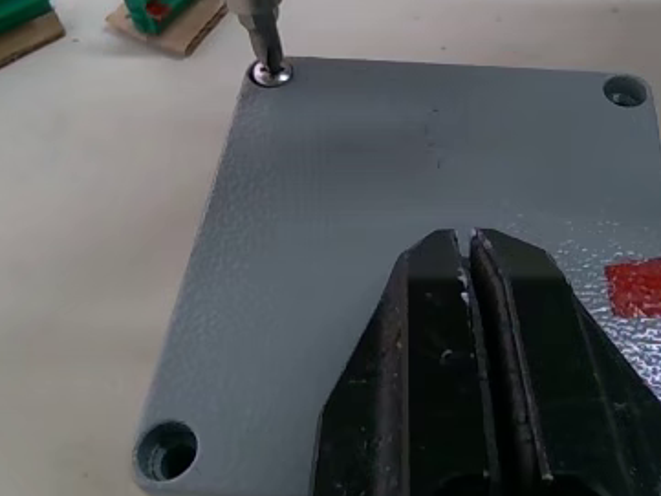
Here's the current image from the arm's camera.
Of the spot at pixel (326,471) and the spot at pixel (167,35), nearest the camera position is the spot at pixel (326,471).
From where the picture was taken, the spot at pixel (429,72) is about 127 millimetres away.
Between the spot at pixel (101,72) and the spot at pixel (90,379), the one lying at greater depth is the spot at pixel (101,72).
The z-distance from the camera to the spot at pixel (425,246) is 93 millimetres.
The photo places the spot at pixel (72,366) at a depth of 166 millimetres.
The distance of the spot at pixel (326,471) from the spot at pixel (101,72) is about 181 millimetres.
